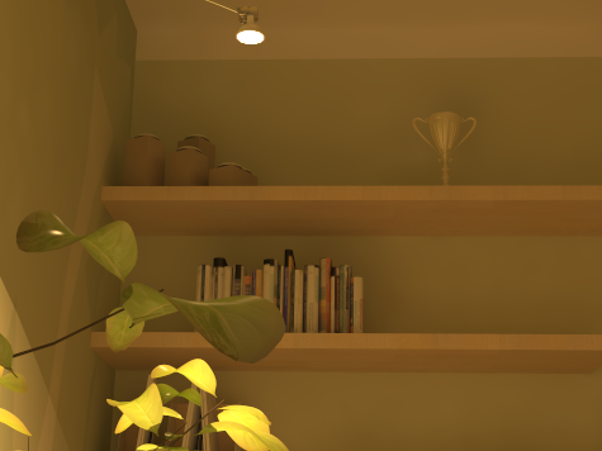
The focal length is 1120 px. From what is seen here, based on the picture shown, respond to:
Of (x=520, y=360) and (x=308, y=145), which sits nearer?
(x=520, y=360)

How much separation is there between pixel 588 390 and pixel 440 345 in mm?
523

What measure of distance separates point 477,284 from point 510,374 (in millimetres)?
273

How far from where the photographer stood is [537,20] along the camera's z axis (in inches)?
134

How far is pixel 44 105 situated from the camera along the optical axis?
2.49m

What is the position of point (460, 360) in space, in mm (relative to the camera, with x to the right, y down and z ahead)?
(421, 356, 2945)

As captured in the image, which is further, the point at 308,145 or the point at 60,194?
the point at 308,145

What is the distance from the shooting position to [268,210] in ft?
10.0

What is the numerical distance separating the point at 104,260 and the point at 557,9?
3.12m

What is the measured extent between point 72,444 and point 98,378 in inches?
11.5

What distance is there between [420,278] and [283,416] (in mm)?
553

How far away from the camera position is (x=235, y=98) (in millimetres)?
3411

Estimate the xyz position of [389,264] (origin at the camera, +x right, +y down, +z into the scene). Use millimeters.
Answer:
(254, 111, 3217)

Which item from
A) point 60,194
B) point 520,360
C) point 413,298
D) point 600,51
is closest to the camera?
point 60,194

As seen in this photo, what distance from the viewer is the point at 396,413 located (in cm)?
307

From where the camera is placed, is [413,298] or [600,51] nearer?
[413,298]

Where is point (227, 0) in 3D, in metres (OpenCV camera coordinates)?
(-0.21, -0.65, 3.32)

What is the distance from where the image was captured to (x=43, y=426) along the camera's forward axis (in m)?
2.45

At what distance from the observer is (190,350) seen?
9.48ft

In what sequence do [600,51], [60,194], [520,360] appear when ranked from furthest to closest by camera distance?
[600,51], [520,360], [60,194]

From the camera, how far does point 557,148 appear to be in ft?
10.8

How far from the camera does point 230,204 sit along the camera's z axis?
3015 millimetres

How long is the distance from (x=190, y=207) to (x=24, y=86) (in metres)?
0.79
